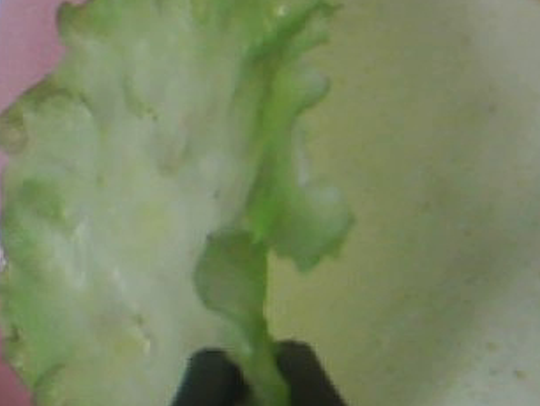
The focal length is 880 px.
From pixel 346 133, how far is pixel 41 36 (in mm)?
80

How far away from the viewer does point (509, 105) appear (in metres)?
0.144

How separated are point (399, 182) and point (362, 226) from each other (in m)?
0.010

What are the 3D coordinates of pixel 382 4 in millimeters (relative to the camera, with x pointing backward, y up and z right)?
(-148, 33, 19)

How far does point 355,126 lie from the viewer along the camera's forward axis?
0.498 feet

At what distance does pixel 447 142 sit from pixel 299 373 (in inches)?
2.21

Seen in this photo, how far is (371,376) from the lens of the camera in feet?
0.531

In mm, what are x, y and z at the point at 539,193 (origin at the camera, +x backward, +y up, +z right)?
(-145, 2, 43)

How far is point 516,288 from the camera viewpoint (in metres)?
0.151

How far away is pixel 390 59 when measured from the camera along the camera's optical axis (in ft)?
0.486

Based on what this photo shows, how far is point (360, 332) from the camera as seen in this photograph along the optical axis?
160 mm

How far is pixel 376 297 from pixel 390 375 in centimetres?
1.5

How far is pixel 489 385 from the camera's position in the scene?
0.157 metres

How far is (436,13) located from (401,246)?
0.131ft

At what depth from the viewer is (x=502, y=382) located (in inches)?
6.17

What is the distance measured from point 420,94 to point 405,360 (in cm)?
4.8

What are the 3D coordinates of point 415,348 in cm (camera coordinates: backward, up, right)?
(-15.8, -2.6, 2.6)

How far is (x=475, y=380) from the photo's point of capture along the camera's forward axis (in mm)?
158
